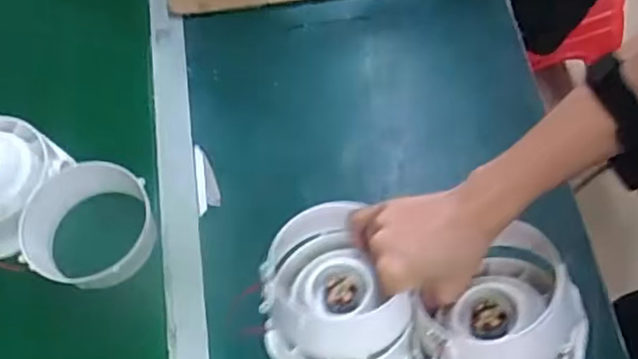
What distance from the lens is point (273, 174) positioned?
2.363 ft

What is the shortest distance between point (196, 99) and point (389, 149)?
0.23 metres

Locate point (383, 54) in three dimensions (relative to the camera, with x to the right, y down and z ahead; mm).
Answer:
(76, -145, 769)

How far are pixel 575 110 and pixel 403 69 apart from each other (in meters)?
0.35

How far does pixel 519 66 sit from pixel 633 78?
0.33 metres

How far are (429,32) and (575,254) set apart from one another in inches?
12.31

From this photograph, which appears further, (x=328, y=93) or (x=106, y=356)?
(x=106, y=356)

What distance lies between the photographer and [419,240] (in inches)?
18.98

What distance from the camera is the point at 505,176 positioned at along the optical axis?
1.506 feet

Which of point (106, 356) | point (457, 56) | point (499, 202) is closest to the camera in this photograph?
point (499, 202)

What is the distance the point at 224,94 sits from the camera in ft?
2.50

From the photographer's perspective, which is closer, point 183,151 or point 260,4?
point 183,151

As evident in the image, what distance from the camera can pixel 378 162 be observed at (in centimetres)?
72.1

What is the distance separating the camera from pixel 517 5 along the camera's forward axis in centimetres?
95.6

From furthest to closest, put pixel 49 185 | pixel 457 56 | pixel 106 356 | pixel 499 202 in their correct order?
pixel 106 356, pixel 457 56, pixel 49 185, pixel 499 202

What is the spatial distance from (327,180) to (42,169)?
295 mm

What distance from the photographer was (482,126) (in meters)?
0.72

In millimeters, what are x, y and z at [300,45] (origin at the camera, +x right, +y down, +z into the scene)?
(-21, -158, 791)

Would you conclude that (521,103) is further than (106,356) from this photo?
No

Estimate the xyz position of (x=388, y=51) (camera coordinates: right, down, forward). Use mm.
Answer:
(83, -150, 772)

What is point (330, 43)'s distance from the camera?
787 millimetres

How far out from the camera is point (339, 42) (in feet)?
2.58

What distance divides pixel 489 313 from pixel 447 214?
0.316ft
